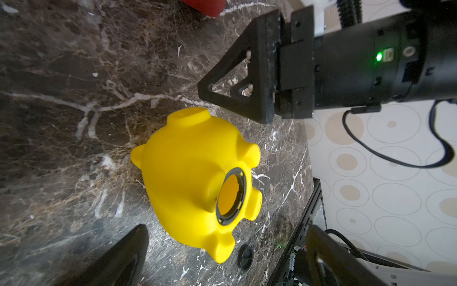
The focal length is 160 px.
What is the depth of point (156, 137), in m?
0.13
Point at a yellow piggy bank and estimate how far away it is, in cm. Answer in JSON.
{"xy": [187, 173], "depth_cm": 10.7}
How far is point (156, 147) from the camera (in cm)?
12.1
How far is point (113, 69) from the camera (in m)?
0.16
